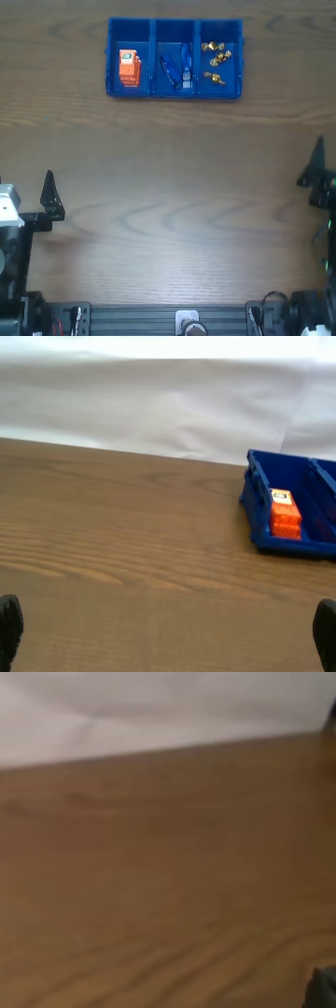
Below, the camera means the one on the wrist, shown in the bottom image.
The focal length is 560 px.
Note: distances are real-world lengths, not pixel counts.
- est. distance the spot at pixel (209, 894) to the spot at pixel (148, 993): 124 mm
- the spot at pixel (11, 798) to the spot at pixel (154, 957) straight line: 253 mm
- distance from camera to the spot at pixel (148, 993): 431 mm
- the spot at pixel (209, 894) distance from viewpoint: 524 mm
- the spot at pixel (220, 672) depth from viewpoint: 675 mm
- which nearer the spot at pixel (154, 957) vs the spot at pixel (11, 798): The spot at pixel (154, 957)
